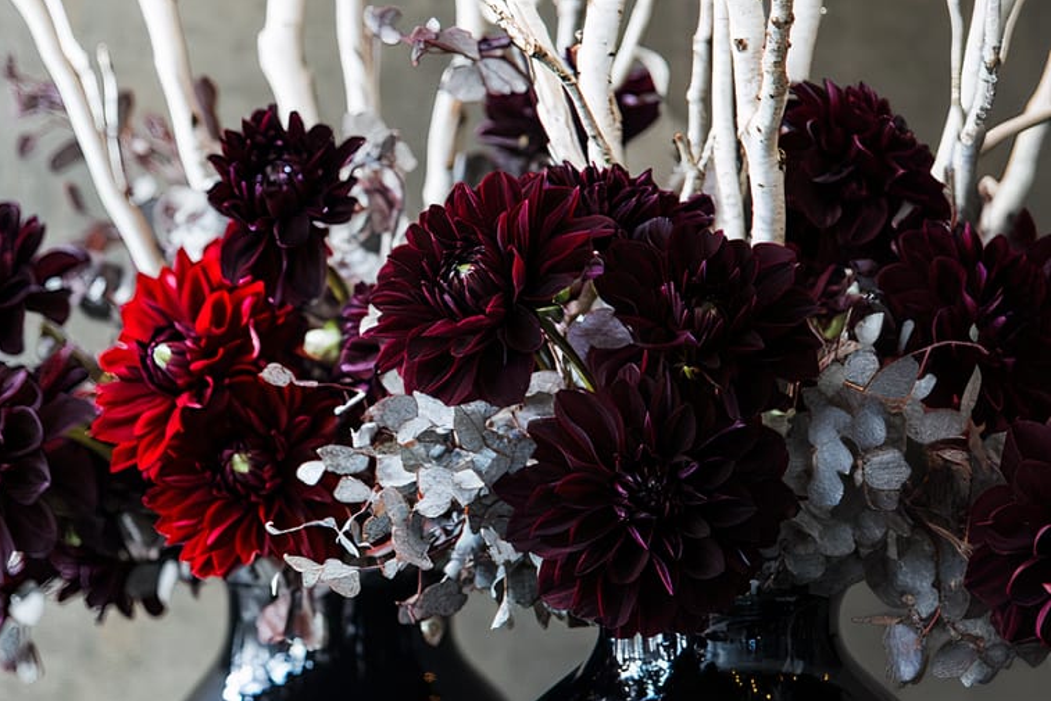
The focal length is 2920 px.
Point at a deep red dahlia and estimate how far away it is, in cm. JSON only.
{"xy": [646, 503], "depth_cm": 115.7}
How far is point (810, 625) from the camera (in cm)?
126.5
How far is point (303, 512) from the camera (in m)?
1.349
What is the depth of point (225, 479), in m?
1.340
